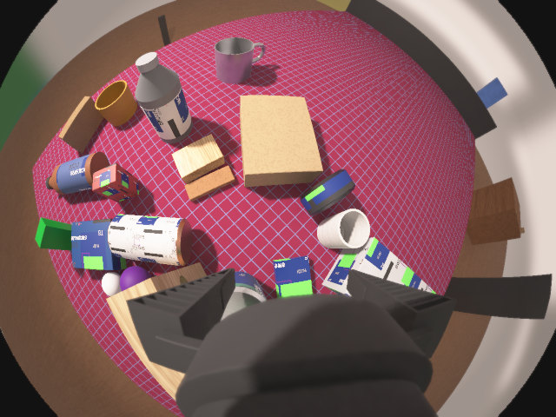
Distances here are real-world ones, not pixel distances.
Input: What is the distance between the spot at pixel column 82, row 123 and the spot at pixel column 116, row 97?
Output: 0.099 m
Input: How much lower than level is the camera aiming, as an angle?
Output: 74°
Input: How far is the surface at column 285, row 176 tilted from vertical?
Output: 0°
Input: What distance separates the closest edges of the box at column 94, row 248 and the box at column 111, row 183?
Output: 0.037 m
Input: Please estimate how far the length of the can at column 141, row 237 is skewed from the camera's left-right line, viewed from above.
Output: 0°
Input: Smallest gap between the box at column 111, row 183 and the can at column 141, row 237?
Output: 0.037 m
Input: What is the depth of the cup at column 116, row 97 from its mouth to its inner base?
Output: 0.058 m
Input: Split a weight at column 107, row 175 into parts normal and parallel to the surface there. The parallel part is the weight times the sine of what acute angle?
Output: 0°
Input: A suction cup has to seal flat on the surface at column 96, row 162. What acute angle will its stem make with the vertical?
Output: 90°
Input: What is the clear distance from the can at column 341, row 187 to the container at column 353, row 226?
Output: 0.017 m
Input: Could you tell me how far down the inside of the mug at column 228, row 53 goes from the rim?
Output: 0.079 m
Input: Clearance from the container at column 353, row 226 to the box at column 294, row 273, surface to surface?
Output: 0.034 m
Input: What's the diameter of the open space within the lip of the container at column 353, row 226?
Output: 0.048 m
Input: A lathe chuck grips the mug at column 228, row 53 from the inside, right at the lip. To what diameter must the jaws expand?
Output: 0.079 m
